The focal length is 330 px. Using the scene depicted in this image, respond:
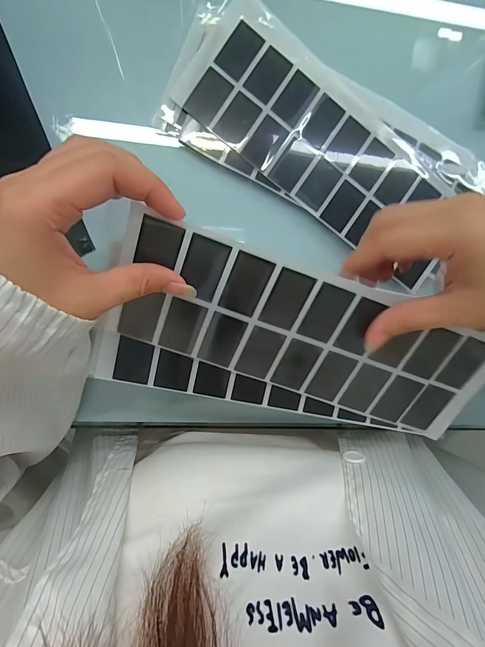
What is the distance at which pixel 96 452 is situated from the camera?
0.949 feet

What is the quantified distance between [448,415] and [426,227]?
0.161 m

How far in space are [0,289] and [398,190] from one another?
312 mm

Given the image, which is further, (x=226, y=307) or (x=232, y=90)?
(x=232, y=90)

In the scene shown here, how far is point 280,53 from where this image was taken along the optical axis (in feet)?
0.896

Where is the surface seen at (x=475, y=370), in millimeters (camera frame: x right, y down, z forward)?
(172, 35, 242)

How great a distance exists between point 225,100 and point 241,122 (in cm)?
2.1

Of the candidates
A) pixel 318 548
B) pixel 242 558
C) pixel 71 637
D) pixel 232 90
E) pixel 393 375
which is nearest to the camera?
pixel 71 637

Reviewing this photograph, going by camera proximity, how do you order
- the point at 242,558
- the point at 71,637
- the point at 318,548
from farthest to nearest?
the point at 318,548, the point at 242,558, the point at 71,637

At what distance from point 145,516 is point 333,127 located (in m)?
0.331

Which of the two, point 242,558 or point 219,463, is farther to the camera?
point 219,463

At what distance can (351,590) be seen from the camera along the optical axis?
18.3cm

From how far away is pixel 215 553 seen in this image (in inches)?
6.97

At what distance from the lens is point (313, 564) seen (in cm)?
19.5

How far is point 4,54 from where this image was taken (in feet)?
0.831

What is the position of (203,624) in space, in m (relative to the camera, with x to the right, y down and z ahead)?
(-0.018, 0.136, 0.147)

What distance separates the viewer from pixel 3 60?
0.255 meters

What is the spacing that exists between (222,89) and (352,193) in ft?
0.457

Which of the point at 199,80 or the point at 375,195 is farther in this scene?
the point at 375,195

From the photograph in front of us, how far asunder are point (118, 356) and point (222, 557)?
0.141 metres

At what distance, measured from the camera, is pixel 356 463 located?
0.838ft

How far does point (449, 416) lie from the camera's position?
0.259m

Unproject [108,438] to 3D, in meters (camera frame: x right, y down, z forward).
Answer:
(-0.126, 0.109, 0.309)
